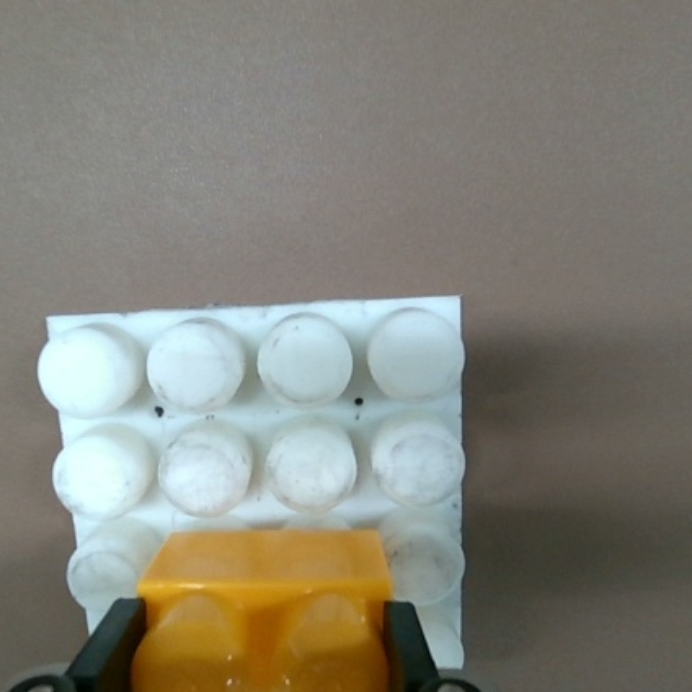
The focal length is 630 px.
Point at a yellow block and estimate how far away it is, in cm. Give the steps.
Position in the image: (253, 612)
Edges: (147, 631), (381, 631)
Apparent size = 381 - 147 = 234 px
Actual size ≈ 5.3 cm
Depth = focal length × actual size / apparent size = 630 × 5.3 / 234 = 14.3 cm
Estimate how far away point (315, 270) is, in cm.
19.7
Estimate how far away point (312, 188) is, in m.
0.192
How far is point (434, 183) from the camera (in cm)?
19.1
